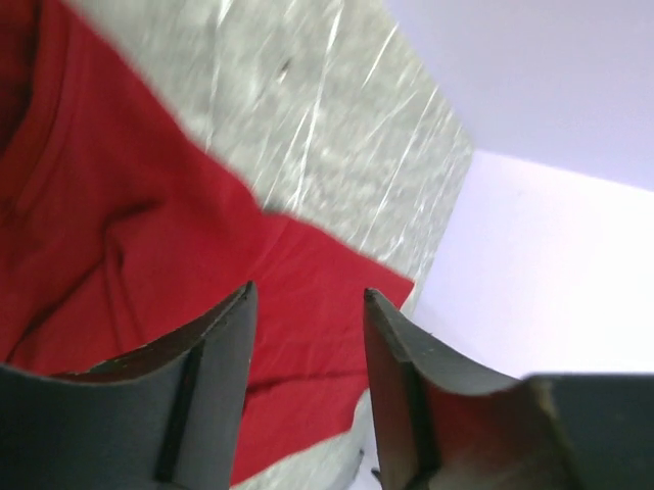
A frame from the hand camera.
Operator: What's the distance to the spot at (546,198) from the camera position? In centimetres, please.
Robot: 73.3 cm.
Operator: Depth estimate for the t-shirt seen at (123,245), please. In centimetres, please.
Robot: 18.8 cm.
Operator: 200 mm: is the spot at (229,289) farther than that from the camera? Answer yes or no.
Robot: Yes.
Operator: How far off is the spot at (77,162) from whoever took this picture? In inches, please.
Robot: 6.1 in.
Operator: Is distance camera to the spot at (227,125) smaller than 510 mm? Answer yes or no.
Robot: Yes.
